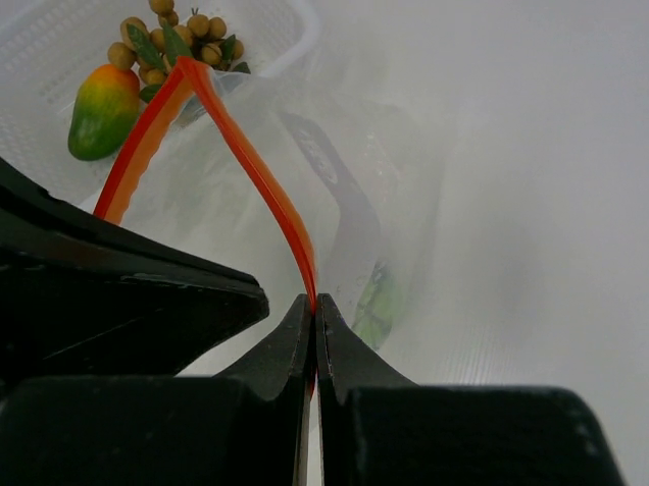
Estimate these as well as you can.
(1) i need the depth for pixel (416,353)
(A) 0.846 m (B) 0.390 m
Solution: (B)
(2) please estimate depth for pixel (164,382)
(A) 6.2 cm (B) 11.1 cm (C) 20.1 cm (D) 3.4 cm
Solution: (D)
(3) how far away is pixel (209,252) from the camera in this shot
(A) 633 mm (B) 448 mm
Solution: (B)
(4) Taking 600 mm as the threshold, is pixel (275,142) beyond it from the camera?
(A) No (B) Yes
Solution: (A)
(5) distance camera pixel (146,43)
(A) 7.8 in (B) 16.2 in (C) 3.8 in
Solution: (B)
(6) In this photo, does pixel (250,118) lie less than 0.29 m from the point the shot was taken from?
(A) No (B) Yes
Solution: (A)
